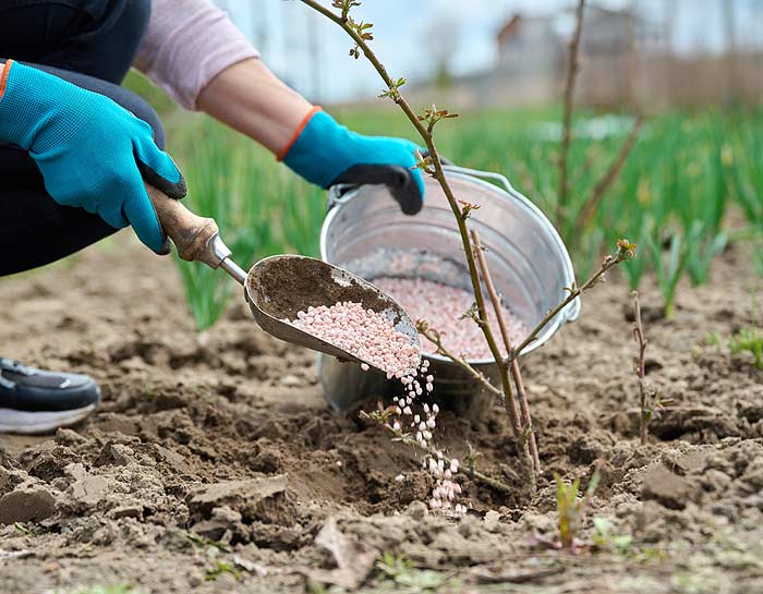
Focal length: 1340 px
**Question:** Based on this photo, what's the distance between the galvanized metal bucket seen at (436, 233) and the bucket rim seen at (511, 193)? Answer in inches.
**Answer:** 4.6

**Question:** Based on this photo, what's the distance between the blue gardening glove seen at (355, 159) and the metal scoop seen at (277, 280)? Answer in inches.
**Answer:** 8.4

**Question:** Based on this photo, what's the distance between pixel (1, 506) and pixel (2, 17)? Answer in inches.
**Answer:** 18.2

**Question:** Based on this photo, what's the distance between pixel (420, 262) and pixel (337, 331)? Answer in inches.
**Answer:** 11.6

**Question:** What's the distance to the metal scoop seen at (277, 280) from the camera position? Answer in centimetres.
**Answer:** 125.3

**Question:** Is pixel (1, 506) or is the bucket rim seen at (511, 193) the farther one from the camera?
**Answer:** bucket rim seen at (511, 193)

